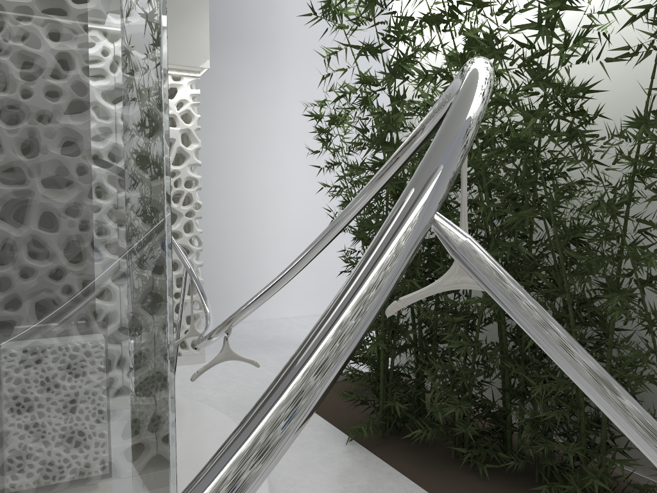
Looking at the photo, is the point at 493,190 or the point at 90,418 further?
the point at 493,190

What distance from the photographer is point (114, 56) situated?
4.62ft

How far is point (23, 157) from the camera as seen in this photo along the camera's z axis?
4.36 feet

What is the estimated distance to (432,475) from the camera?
359 cm

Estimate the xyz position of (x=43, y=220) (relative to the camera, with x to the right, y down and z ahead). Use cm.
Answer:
(-68, -6, 135)

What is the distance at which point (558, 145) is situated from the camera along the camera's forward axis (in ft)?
10.4

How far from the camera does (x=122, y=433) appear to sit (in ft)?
4.77

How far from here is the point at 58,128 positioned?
4.46 ft

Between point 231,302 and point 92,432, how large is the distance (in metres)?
7.39

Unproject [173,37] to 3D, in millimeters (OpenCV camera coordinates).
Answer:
(-1528, -2059, 5610)

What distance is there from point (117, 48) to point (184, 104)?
16.2 feet

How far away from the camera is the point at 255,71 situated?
28.8 ft

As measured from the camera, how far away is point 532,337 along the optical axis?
2.43ft

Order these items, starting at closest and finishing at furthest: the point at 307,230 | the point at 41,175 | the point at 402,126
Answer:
the point at 41,175 < the point at 402,126 < the point at 307,230

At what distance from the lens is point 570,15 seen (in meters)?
3.84

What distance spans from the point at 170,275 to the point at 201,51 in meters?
4.80

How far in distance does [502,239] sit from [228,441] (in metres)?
3.12

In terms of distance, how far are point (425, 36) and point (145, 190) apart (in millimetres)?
4449

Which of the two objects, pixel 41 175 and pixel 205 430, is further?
pixel 205 430

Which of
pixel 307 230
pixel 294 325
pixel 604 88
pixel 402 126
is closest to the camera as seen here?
pixel 604 88

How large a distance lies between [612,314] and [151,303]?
2207 mm

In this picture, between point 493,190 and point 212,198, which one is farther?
point 212,198

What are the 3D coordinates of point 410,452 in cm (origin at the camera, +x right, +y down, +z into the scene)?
(57, 143, 395)
